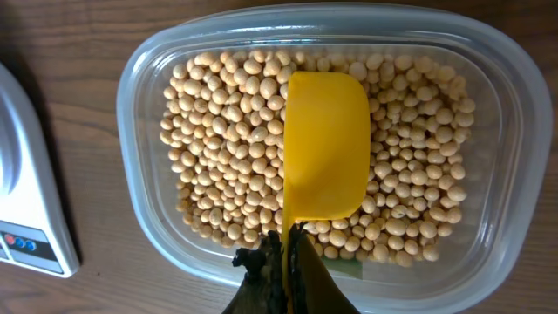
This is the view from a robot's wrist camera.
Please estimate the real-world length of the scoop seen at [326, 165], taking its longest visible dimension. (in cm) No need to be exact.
5

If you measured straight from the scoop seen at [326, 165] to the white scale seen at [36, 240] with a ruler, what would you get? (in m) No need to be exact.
0.30

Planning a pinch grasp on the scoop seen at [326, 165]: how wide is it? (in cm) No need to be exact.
3

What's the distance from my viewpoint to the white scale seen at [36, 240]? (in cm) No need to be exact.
26

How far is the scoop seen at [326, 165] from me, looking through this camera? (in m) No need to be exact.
0.10

